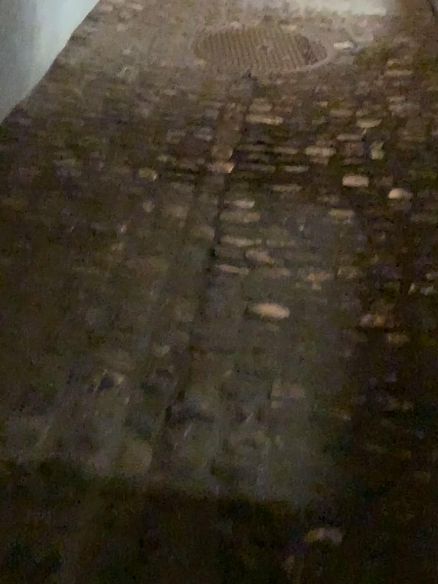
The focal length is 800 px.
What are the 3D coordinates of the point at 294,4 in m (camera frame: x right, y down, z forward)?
(0.46, -1.76, 4.96)

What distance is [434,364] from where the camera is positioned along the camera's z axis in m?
1.89

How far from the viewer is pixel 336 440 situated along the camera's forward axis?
1.69 meters

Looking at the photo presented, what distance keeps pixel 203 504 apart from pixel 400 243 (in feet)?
3.90

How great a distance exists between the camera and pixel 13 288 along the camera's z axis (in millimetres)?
2082

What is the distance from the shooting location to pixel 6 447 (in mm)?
1608

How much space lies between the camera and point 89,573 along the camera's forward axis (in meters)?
1.38

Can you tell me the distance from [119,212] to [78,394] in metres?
0.86

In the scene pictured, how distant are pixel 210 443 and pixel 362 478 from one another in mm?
313

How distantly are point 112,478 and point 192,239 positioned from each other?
972 millimetres

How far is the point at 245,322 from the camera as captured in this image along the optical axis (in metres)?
2.04

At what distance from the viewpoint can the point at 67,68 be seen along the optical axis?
359 centimetres

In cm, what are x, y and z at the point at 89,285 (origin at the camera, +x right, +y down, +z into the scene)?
(-35, -2, 213)

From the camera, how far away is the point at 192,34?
426cm

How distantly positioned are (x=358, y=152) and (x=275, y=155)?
32 cm

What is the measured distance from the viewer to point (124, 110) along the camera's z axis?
3.21 meters

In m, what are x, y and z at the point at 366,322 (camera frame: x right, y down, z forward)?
(0.37, 0.08, 2.05)
